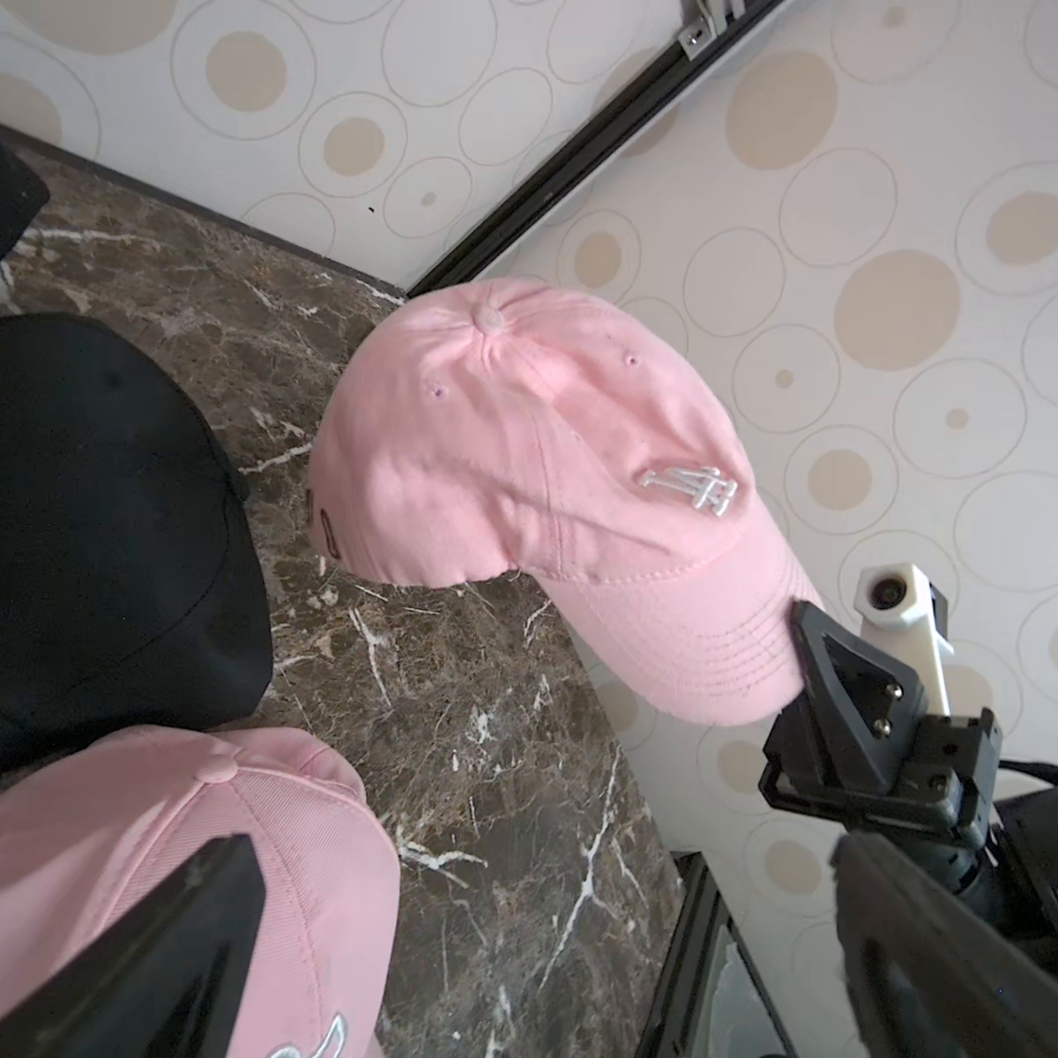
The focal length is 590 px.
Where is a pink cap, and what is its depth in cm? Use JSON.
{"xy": [523, 438], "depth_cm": 23.8}
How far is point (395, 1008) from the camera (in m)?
0.32
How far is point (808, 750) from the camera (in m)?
0.28
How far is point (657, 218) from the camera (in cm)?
66.2
